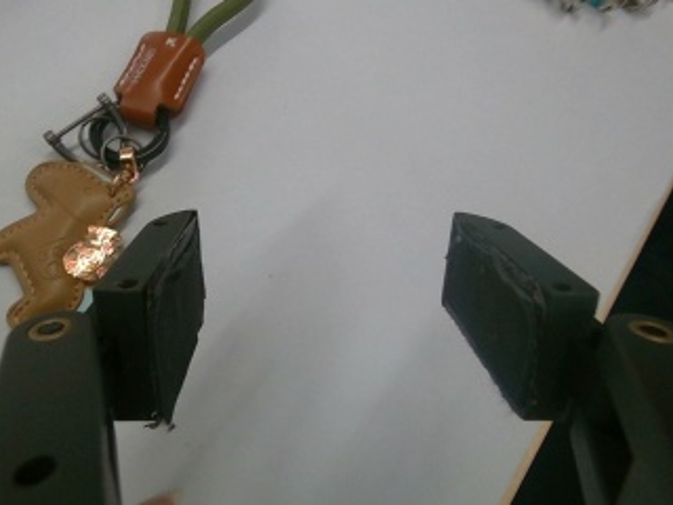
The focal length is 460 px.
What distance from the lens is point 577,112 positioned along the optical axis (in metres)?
0.216

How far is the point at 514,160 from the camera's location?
19.7 centimetres

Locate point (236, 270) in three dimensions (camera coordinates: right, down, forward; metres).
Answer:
(-0.034, 0.006, 0.151)

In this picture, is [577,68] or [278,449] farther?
[577,68]

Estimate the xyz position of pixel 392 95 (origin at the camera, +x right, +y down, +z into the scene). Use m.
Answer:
(0.023, -0.066, 0.194)

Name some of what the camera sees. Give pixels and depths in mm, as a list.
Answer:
- orange leather sleeve [158,72]: 161 mm
- tan figure charm [49,240]: 133 mm

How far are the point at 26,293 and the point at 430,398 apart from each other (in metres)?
0.130

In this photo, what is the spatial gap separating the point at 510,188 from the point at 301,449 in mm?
129

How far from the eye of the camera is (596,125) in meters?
0.216

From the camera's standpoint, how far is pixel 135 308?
0.072 metres

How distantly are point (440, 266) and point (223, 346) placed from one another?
0.270 ft

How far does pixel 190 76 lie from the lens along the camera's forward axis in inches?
6.56

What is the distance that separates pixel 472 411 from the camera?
6.03 inches

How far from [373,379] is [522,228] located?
0.087 meters

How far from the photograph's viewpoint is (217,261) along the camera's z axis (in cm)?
15.0

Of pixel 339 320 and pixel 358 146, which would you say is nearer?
pixel 339 320

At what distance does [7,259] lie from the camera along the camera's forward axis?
0.131 m

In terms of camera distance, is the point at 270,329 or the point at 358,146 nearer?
the point at 270,329
